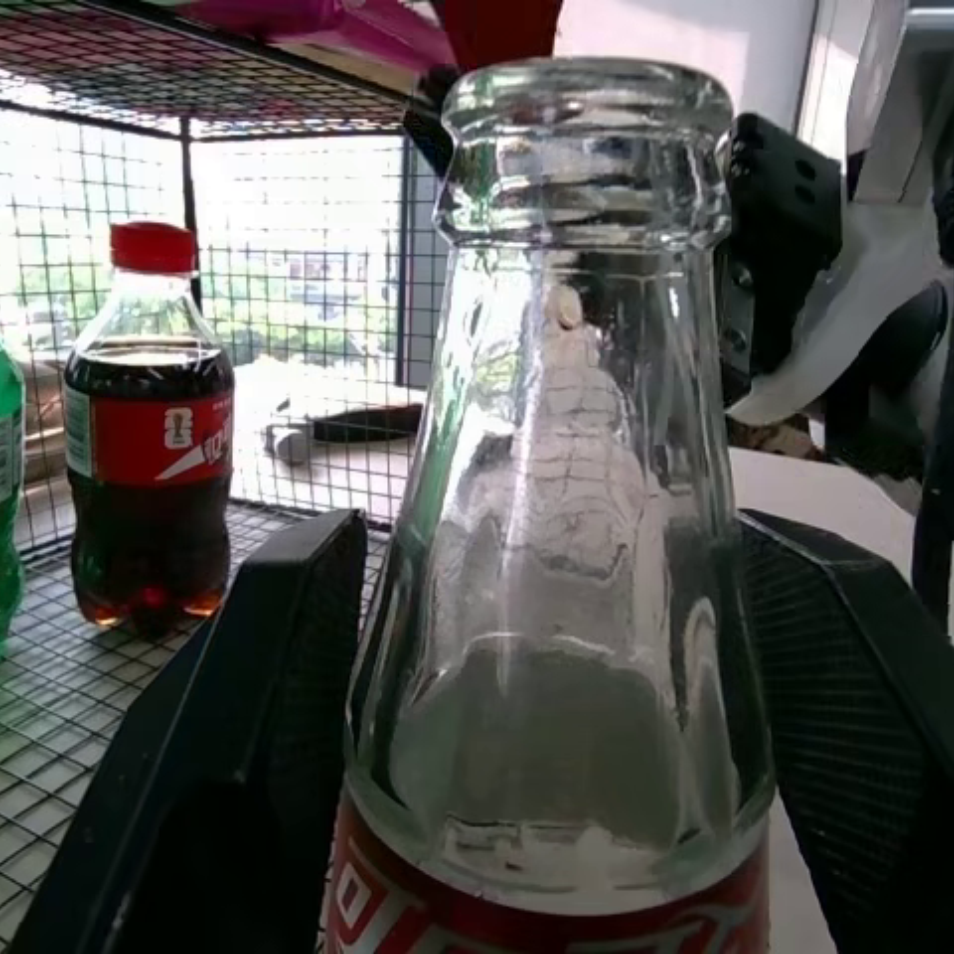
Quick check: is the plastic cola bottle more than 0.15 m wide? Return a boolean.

False

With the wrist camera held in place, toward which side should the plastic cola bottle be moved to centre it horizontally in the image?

Right.

